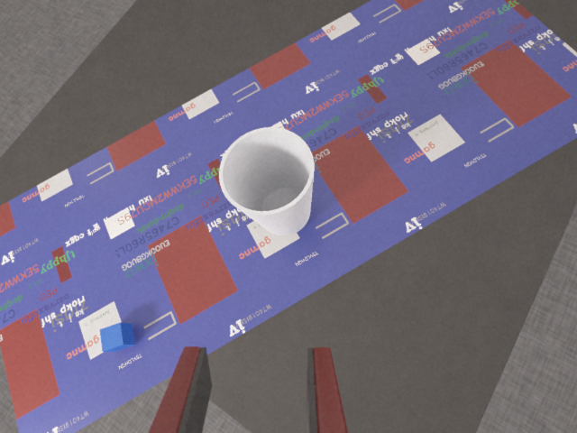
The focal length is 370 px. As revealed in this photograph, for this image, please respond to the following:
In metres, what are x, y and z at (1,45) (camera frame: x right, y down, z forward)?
(-1.204, -0.717, 1.558)

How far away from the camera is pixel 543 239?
345 mm

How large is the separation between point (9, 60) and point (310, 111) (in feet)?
5.513

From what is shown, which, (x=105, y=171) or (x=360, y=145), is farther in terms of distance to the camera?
(x=105, y=171)

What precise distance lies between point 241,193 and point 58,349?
0.817 feet

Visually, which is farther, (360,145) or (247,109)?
(247,109)

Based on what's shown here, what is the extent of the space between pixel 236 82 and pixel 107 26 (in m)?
1.380

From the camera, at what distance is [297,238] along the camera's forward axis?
0.379m

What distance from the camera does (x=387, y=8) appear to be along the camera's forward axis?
0.460 meters

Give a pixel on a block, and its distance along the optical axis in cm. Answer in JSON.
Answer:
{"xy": [116, 336], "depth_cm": 35.1}

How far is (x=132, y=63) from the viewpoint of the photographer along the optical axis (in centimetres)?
49.2

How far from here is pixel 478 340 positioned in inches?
12.79

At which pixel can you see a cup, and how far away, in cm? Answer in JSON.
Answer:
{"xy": [270, 179], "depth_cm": 37.6}

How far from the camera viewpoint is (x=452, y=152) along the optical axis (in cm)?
38.6

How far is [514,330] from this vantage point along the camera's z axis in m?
0.323

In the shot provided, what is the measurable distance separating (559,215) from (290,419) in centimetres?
31.1

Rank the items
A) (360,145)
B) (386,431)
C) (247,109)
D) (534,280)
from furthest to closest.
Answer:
(247,109)
(360,145)
(534,280)
(386,431)

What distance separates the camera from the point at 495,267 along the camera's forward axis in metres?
0.343

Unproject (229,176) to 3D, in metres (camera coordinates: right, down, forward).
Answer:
(-0.051, -0.034, 0.318)
